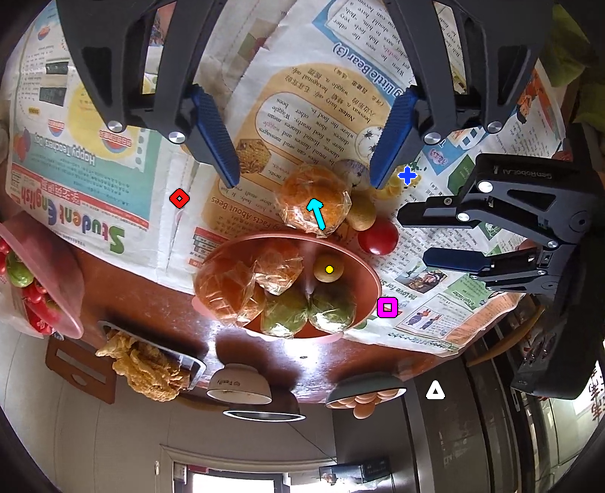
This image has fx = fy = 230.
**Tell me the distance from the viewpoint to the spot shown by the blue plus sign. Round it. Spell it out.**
fifteen centimetres

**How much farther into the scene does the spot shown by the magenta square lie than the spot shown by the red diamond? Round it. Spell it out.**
nine centimetres

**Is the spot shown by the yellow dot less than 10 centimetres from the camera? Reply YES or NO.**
NO

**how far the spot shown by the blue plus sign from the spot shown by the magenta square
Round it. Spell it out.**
fifteen centimetres

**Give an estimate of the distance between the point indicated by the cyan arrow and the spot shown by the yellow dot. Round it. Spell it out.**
seven centimetres

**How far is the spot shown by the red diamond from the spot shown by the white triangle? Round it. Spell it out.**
one hundred three centimetres

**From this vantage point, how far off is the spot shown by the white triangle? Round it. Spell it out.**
sixty-nine centimetres

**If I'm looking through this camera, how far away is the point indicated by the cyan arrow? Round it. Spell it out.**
twelve centimetres

